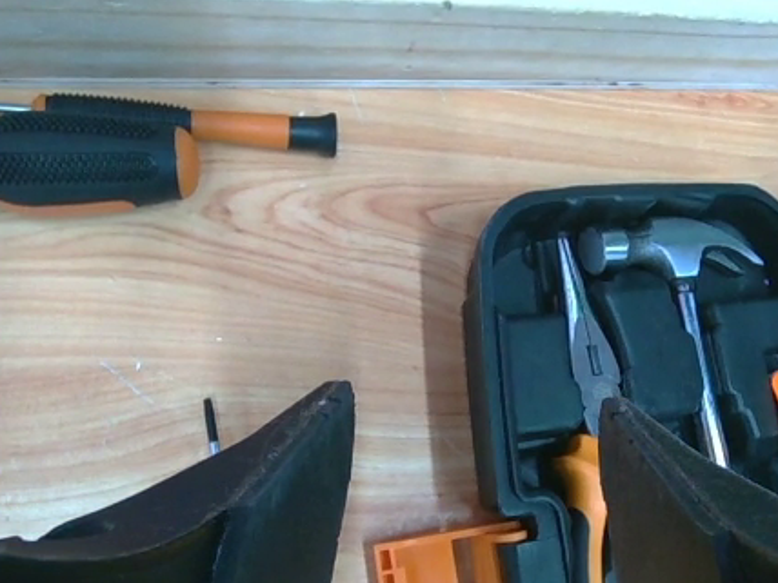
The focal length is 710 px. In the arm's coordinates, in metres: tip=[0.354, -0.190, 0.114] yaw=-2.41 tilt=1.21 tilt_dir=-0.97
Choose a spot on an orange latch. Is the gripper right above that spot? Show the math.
Orange latch: at (440, 578)
Going straight down, the gripper lands at: (378, 461)
Error right in the image ~ 0.022 m
Error up in the image ~ -0.037 m
Image right, in the arm's axes = (cos(yaw), sin(yaw)) = (cos(-2.41), sin(-2.41)) = (-0.744, -0.668)
Image up, in the arm's axes = (-sin(yaw), cos(yaw)) = (0.668, -0.744)
Move = error right * image right + error up * image up = 0.022 * (-0.744, -0.668) + (-0.037) * (0.668, -0.744) = (-0.041, 0.013) m
Goal = tip + move = (0.354, -0.190) + (-0.041, 0.013) = (0.313, -0.177) m
Distance to move = sqrt((-0.041)**2 + 0.013**2) = 0.043 m
Lined up (within 0.02 m)? 0.043 >= 0.02, so no
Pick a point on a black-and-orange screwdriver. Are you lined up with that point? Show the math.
Black-and-orange screwdriver: at (242, 128)
Going straight down, the gripper lands at: (378, 461)
Error right in the image ~ -0.057 m
Error up in the image ~ 0.105 m
Image right, in the arm's axes = (cos(yaw), sin(yaw)) = (cos(-2.41), sin(-2.41)) = (-0.744, -0.668)
Image up, in the arm's axes = (-sin(yaw), cos(yaw)) = (0.668, -0.744)
Move = error right * image right + error up * image up = -0.057 * (-0.744, -0.668) + 0.105 * (0.668, -0.744) = (0.113, -0.040) m
Goal = tip + move = (0.354, -0.190) + (0.113, -0.040) = (0.467, -0.230) m
Distance to move = sqrt(0.113**2 + (-0.040)**2) = 0.120 m
Lined up (within 0.02 m)? 0.120 >= 0.02, so no
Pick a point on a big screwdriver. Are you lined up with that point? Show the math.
Big screwdriver: at (37, 164)
Going straight down, the gripper lands at: (378, 461)
Error right in the image ~ -0.110 m
Error up in the image ~ 0.072 m
Image right, in the arm's axes = (cos(yaw), sin(yaw)) = (cos(-2.41), sin(-2.41)) = (-0.744, -0.668)
Image up, in the arm's axes = (-sin(yaw), cos(yaw)) = (0.668, -0.744)
Move = error right * image right + error up * image up = -0.110 * (-0.744, -0.668) + 0.072 * (0.668, -0.744) = (0.130, 0.020) m
Goal = tip + move = (0.354, -0.190) + (0.130, 0.020) = (0.484, -0.170) m
Distance to move = sqrt(0.130**2 + 0.020**2) = 0.132 m
Lined up (within 0.02 m)? 0.132 >= 0.02, so no
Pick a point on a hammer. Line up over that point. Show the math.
Hammer: at (671, 246)
Going straight down, the gripper lands at: (378, 461)
Error right in the image ~ 0.100 m
Error up in the image ~ 0.083 m
Image right, in the arm's axes = (cos(yaw), sin(yaw)) = (cos(-2.41), sin(-2.41)) = (-0.744, -0.668)
Image up, in the arm's axes = (-sin(yaw), cos(yaw)) = (0.668, -0.744)
Move = error right * image right + error up * image up = 0.100 * (-0.744, -0.668) + 0.083 * (0.668, -0.744) = (-0.019, -0.129) m
Goal = tip + move = (0.354, -0.190) + (-0.019, -0.129) = (0.335, -0.319) m
Distance to move = sqrt((-0.019)**2 + (-0.129)**2) = 0.130 m
Lined up to begin with (within 0.02 m)? 0.130 >= 0.02, so no
